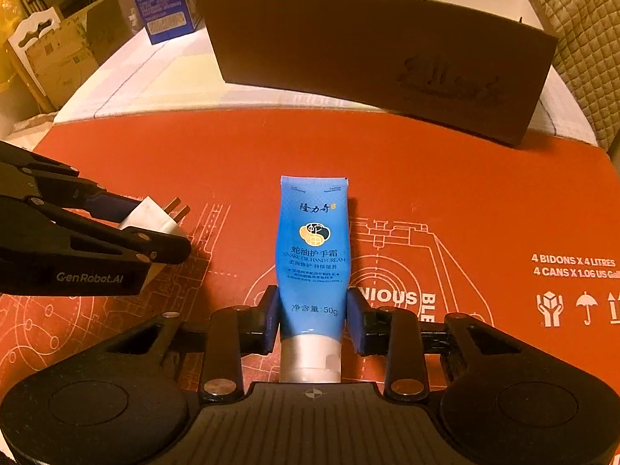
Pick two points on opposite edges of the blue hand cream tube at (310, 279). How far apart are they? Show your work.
True size ~ 3.3 cm
Edges: (277, 279), (348, 281)
Apparent size = sqrt((348 - 277)**2 + (281 - 279)**2) = 71 px
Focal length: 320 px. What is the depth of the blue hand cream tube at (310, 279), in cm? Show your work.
Distance from the camera = focal length * true size / apparent size = 320 * 3.3 / 71 = 14.9 cm
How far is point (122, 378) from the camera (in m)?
0.053
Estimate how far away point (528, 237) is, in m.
0.198
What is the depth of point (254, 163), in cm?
26.7
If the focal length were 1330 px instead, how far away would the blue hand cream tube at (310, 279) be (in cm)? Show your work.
Distance from the camera = focal length * true size / apparent size = 1330 * 3.3 / 71 = 61.8 cm
